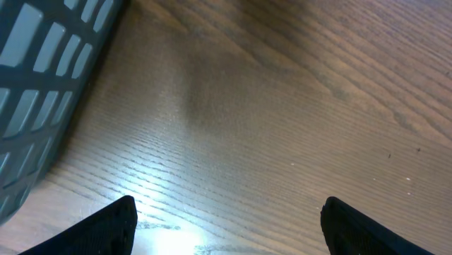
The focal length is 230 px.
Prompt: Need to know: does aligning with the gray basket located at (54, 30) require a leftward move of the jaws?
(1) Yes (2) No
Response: 1

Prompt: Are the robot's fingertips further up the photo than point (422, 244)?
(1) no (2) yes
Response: 2

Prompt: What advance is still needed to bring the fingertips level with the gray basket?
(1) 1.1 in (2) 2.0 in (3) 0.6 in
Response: 2

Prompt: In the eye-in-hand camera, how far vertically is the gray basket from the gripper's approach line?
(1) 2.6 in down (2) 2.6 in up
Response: 2

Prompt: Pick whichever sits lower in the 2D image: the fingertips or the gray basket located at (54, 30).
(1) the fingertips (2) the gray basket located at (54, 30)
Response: 1

